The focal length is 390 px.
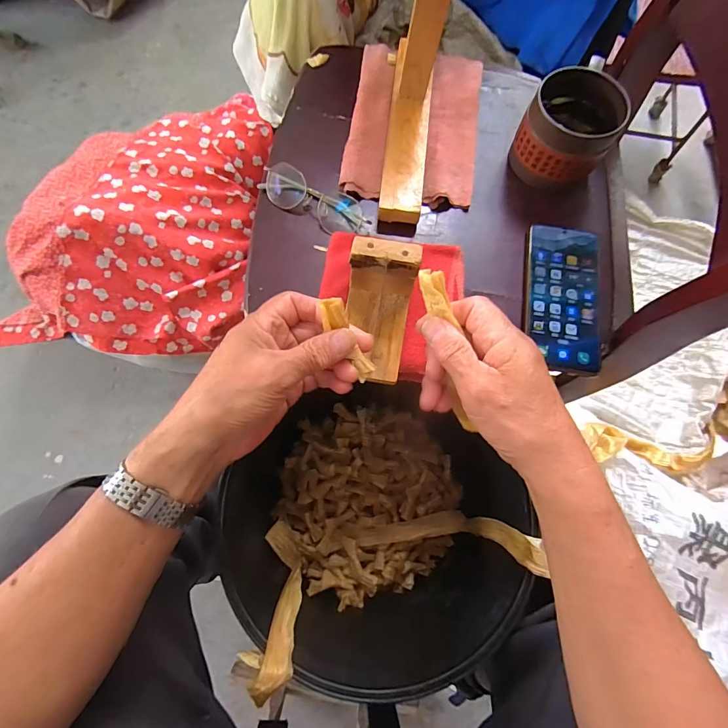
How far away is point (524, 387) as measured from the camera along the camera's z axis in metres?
0.24

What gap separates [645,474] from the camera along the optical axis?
548 millimetres

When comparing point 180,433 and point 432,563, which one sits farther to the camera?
point 432,563

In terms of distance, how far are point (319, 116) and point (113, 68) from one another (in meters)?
1.08

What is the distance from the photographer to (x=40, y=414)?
798mm

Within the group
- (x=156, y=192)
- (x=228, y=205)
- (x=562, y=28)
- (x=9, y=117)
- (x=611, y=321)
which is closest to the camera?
(x=611, y=321)

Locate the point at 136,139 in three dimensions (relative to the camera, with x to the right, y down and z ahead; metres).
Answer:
(-0.454, -0.447, 0.769)

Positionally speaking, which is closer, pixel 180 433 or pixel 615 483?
pixel 180 433

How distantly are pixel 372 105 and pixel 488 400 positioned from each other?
1.355ft

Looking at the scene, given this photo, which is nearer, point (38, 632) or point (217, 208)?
point (38, 632)

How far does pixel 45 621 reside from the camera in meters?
0.21

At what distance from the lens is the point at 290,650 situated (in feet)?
1.16

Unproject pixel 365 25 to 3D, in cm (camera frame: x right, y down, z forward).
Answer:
(0.3, -57.9, 65.8)

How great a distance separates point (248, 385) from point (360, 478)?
0.34 meters

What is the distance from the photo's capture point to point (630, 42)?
422 millimetres

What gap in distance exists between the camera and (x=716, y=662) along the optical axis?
49.6 centimetres

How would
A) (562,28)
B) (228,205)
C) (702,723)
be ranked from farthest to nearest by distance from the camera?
(228,205)
(562,28)
(702,723)

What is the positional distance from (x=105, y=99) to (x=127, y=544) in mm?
1351

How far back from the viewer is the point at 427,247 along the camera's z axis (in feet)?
1.37

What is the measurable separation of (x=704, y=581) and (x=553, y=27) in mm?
807

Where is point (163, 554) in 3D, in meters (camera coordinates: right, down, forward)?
(-0.133, 0.127, 0.256)

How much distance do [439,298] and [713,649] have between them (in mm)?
621

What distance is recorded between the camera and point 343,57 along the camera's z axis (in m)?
0.50
